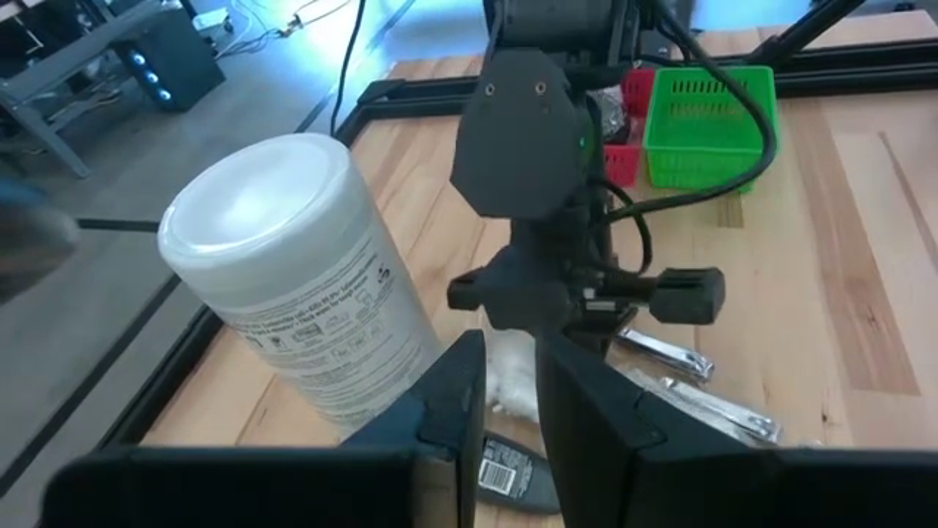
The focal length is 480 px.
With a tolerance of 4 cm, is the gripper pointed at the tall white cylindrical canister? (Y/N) N
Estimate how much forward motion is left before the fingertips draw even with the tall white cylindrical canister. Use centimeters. 11.5 cm
